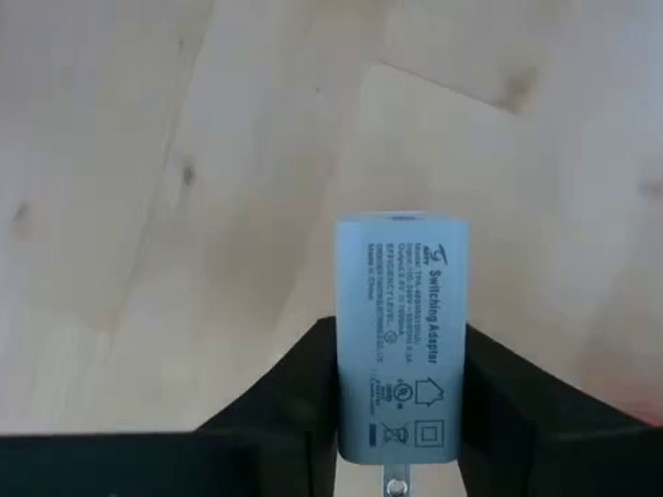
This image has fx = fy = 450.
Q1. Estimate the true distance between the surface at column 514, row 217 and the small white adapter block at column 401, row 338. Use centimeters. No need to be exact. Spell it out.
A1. seven centimetres

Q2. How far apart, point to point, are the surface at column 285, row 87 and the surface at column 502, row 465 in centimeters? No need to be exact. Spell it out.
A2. eleven centimetres

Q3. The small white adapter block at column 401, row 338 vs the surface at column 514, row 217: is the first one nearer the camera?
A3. yes

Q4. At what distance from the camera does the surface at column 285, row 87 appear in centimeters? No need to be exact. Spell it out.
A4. thirteen centimetres

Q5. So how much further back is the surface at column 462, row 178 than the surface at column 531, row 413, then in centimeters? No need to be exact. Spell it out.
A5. seven centimetres

